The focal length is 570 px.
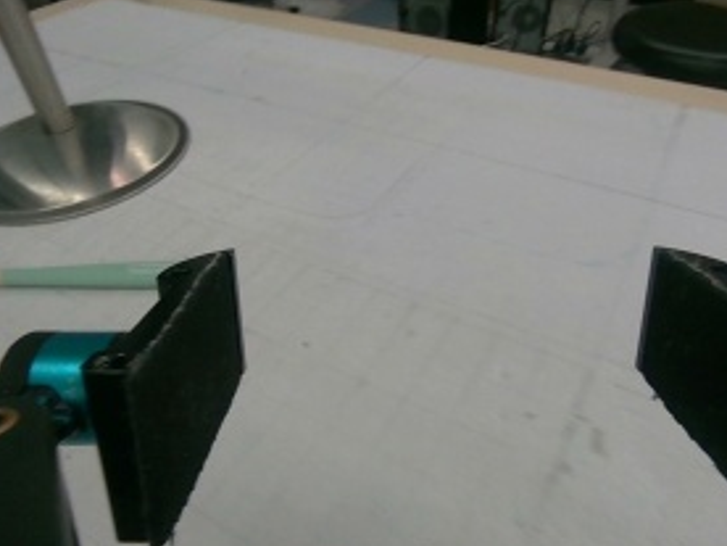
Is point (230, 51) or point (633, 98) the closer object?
point (633, 98)

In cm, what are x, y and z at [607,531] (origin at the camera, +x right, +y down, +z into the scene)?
(7.7, 8.2, 17.9)

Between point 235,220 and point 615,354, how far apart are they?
19.9 cm

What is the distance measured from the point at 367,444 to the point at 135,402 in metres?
0.151

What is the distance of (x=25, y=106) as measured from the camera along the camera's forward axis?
1.410ft

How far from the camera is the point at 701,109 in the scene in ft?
1.254

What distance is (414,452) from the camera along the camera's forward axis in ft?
0.667

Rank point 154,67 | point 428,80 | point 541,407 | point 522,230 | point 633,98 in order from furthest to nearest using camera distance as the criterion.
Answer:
point 154,67
point 428,80
point 633,98
point 522,230
point 541,407

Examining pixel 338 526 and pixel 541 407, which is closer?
pixel 338 526

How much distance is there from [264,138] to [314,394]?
0.690 ft

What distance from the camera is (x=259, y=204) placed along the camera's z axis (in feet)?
1.054

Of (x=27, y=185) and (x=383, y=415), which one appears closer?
(x=383, y=415)

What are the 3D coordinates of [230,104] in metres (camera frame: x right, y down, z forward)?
(-0.096, -0.123, 0.418)

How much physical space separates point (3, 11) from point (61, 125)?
2.65 inches

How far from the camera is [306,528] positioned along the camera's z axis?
18.5 centimetres

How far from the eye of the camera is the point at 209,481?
0.199m

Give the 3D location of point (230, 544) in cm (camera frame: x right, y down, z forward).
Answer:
(-4.2, 8.5, 18.2)

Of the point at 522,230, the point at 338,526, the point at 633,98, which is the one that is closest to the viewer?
the point at 338,526

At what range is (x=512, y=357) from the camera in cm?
23.2

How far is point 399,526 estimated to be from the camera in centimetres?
18.4

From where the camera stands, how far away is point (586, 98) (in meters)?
0.402

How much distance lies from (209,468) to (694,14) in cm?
128.9

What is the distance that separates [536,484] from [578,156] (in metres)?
0.219
